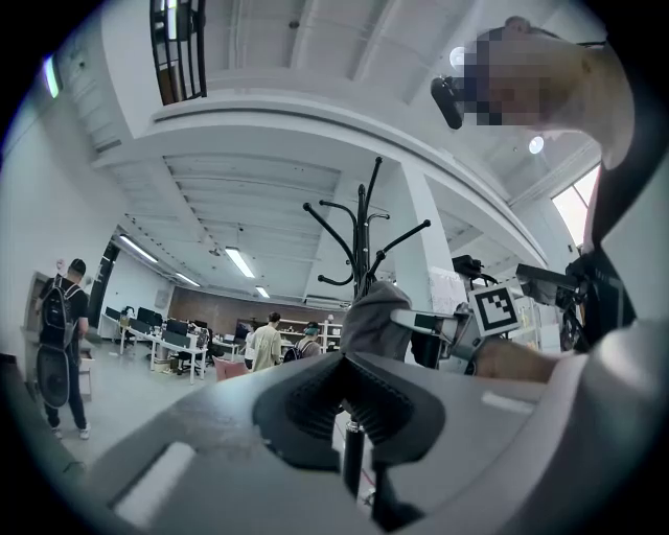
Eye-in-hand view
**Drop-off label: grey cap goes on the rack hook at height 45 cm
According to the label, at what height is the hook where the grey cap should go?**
45 cm

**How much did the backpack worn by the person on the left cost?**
I can't tell from the photo.

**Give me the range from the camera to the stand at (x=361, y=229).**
About 0.48 metres

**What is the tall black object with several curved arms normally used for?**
It is normally used for hanging up coats, hats and bags.

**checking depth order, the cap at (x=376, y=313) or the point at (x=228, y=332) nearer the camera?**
The cap at (x=376, y=313)

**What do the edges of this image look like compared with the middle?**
The corners fade to black around a curved, wide-angle view.

